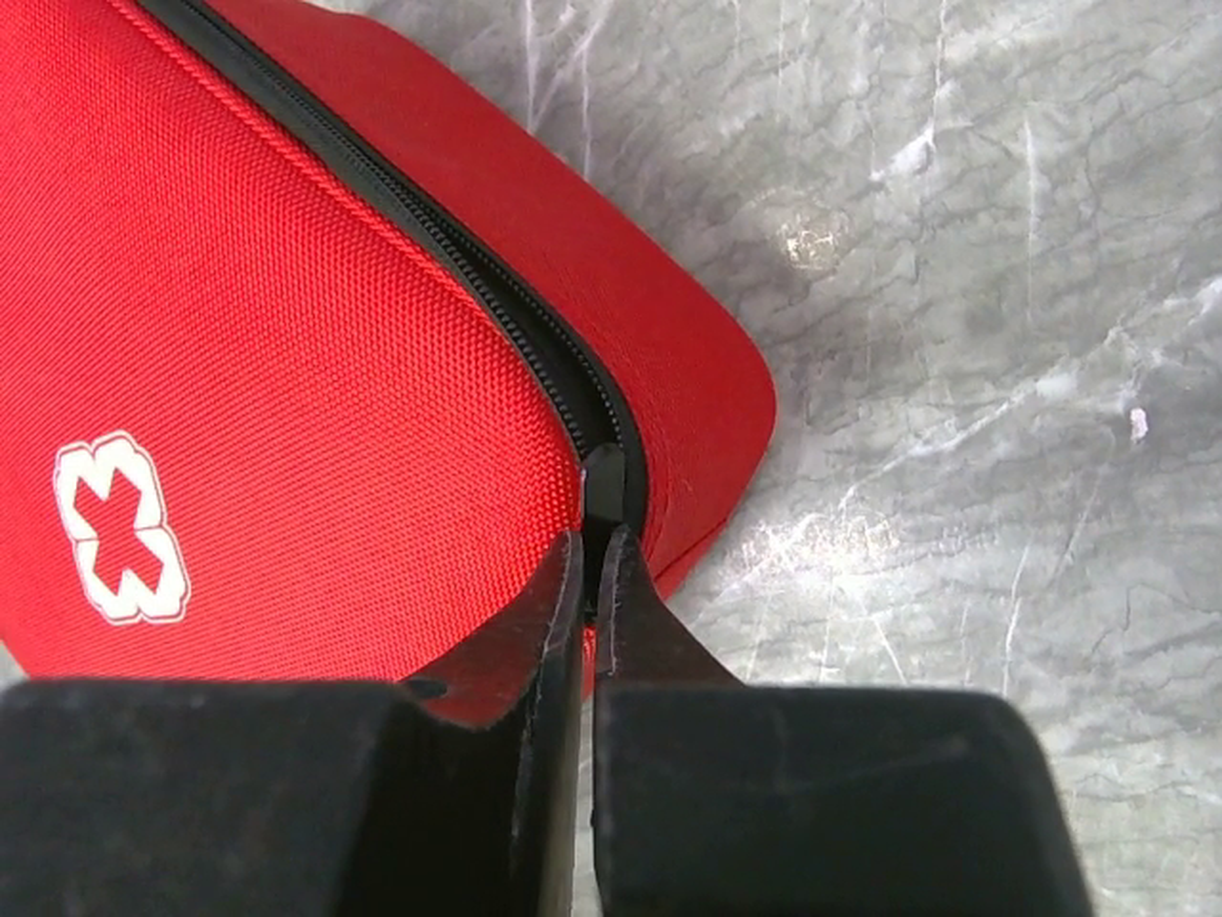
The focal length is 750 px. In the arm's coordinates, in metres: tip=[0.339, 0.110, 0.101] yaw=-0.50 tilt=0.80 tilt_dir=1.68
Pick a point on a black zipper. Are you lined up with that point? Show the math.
Black zipper: pixel (587, 400)
Going straight down, the gripper lands at: (680, 501)
Gap right in the picture ~ -0.002 m
Gap up in the picture ~ 0.029 m
Picture right, in the arm's axes = (cos(yaw), sin(yaw)) = (cos(-0.50), sin(-0.50)) = (0.878, -0.479)
Picture up, in the arm's axes = (-sin(yaw), cos(yaw)) = (0.479, 0.878)
Move = gap right * picture right + gap up * picture up = -0.002 * (0.878, -0.479) + 0.029 * (0.479, 0.878) = (0.012, 0.026) m
Target = tip + move = (0.339, 0.110) + (0.012, 0.026) = (0.351, 0.136) m
Length of the move = sqrt(0.012**2 + 0.026**2) = 0.029 m
Lined up (within 0.02 m)? 0.029 >= 0.02, so no
